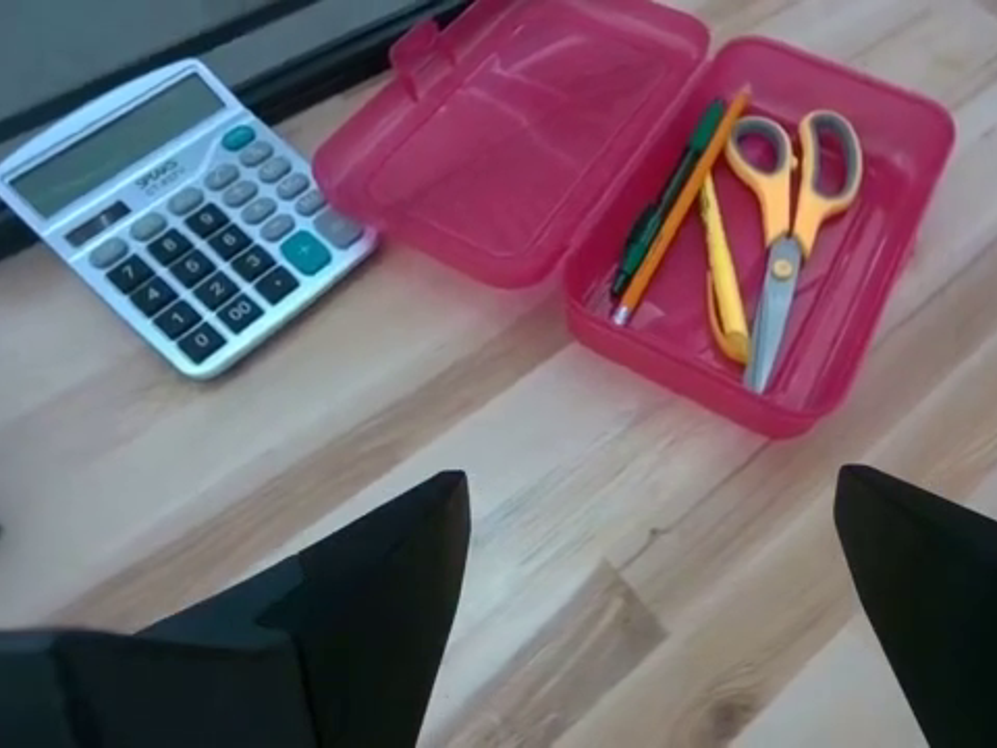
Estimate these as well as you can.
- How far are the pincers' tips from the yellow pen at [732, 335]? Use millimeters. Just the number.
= 221
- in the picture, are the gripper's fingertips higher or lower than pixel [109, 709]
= higher
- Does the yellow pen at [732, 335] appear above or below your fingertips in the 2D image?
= above
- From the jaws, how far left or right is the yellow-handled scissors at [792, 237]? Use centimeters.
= 9.6 right
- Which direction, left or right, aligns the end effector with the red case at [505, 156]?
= left
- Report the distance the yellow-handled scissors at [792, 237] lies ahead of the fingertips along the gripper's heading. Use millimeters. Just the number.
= 262
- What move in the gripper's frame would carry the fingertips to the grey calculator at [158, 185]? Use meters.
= 0.228 left, 0.033 up and 0.252 forward
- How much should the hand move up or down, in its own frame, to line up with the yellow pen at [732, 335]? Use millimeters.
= 33 down
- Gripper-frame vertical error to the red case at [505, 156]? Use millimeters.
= 45 up
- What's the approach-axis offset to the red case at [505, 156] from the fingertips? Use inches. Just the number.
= 11.7
